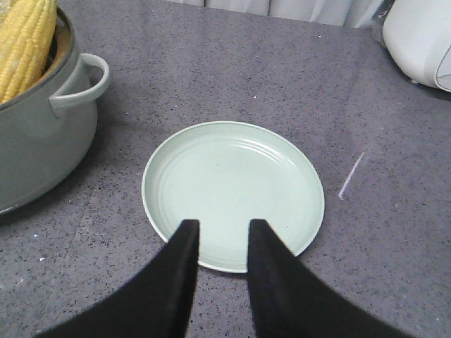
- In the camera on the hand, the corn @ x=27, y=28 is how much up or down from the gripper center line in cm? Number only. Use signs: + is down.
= -6.5
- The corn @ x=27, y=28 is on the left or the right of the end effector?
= left
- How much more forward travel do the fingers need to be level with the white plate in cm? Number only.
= 27.8
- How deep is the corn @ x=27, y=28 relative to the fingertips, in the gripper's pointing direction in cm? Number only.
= 24.8
